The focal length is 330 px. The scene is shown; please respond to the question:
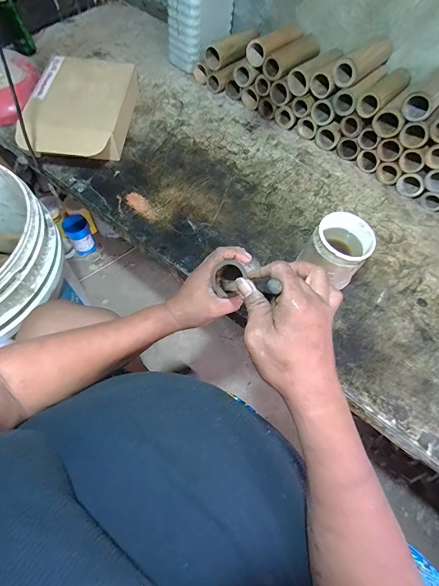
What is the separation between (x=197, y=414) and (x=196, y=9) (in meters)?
0.956

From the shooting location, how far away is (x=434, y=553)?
34.05 inches

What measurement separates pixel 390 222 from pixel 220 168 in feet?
1.324

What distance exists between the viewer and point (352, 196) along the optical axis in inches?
30.17

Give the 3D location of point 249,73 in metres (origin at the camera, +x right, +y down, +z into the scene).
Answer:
(0.075, -0.547, 0.825)

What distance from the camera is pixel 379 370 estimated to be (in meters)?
0.560

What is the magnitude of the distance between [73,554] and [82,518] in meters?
0.023

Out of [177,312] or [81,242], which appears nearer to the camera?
[177,312]

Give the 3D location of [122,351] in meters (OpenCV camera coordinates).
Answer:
(-0.125, 0.076, 0.427)

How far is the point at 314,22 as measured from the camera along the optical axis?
830 millimetres

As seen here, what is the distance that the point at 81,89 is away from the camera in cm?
76.9

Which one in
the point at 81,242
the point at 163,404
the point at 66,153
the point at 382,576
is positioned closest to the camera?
the point at 382,576

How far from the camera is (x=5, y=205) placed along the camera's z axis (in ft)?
2.756

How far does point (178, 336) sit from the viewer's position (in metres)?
1.123

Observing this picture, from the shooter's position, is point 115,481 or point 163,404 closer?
point 115,481

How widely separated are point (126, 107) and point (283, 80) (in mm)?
379

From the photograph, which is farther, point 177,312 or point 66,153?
point 66,153

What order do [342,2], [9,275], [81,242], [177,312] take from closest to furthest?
1. [177,312]
2. [9,275]
3. [342,2]
4. [81,242]

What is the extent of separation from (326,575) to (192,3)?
1.089 meters

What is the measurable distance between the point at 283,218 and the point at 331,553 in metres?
0.585

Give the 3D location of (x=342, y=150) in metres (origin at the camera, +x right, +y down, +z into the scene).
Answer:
(0.313, -0.360, 0.837)

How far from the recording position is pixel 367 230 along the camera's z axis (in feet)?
1.852

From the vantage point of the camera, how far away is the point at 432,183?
73.0cm
